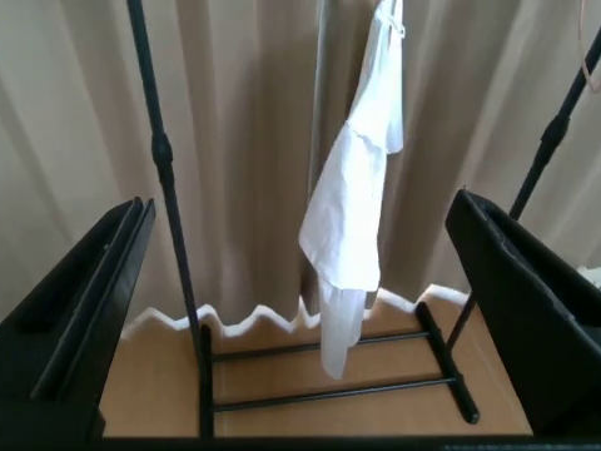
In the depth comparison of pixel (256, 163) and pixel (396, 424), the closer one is pixel (256, 163).
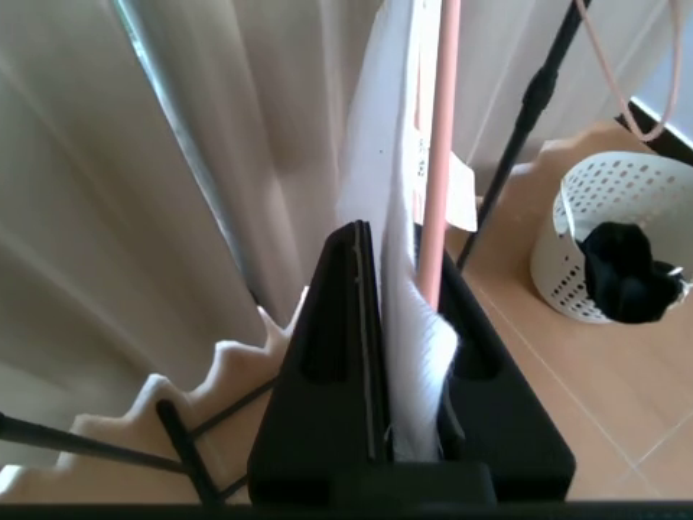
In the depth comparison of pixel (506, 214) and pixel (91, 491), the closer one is pixel (91, 491).
